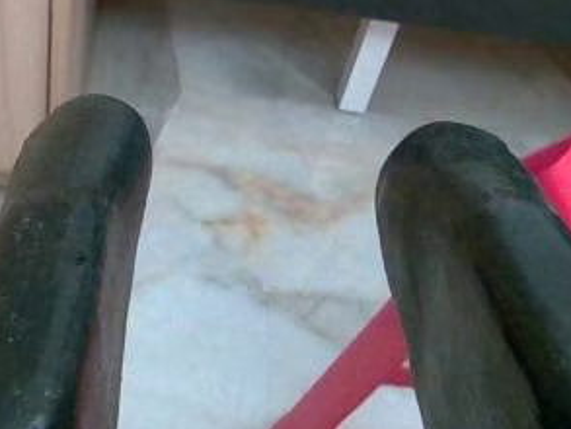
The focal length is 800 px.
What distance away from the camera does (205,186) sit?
0.95 meters

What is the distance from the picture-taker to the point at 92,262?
0.223 feet

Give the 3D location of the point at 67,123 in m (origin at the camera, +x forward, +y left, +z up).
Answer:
(0.094, 0.027, 0.011)

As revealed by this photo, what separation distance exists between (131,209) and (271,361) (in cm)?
73.8

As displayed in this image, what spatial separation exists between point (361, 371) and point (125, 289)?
52.2 centimetres

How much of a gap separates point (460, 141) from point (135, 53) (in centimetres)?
102.7

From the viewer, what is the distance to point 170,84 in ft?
3.45

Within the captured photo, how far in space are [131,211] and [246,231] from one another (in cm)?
82.7

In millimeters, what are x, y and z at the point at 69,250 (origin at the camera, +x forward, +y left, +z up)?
(67, 19, -3)

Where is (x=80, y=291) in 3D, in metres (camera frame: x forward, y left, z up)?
(0.064, 0.017, -0.006)

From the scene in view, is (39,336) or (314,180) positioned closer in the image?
(39,336)

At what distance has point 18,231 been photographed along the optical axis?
0.228 feet

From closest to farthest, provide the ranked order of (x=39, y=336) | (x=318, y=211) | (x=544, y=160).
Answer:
(x=39, y=336) < (x=544, y=160) < (x=318, y=211)

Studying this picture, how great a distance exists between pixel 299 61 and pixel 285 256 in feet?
1.19

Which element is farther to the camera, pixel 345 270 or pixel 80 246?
pixel 345 270

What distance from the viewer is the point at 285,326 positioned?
33.36 inches

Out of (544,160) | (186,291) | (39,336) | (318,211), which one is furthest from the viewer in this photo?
(318,211)

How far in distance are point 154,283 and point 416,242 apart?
2.496ft

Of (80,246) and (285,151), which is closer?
(80,246)

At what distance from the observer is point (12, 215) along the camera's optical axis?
73 millimetres

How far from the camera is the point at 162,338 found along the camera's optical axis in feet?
2.63

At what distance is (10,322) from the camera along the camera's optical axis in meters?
0.06

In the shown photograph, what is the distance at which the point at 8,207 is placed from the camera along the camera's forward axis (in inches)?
3.00
